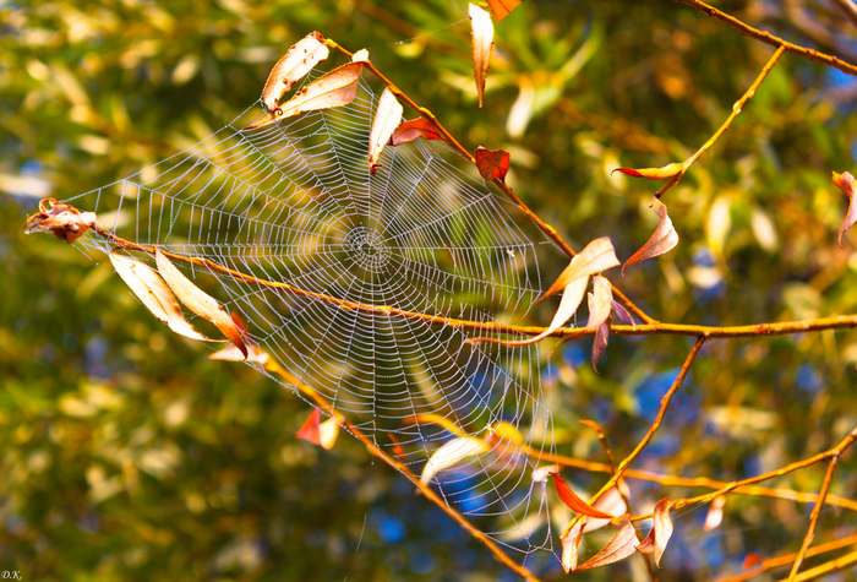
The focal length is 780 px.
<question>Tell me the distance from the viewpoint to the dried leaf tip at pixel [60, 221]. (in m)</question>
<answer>Approximately 0.352 m</answer>
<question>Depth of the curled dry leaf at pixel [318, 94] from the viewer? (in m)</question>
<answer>Approximately 0.378 m</answer>
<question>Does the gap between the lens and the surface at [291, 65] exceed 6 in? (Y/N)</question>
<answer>Y</answer>
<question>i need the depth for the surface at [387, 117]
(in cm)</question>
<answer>Approximately 37.1 cm</answer>
